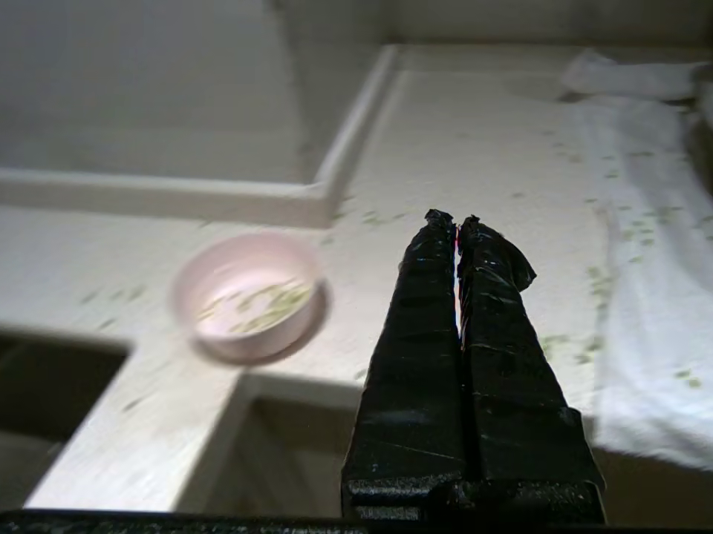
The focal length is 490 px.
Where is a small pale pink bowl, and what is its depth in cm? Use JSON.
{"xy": [253, 260], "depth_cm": 43.3}
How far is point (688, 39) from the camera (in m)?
0.699
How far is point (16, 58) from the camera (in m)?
0.434
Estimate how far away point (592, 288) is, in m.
0.425
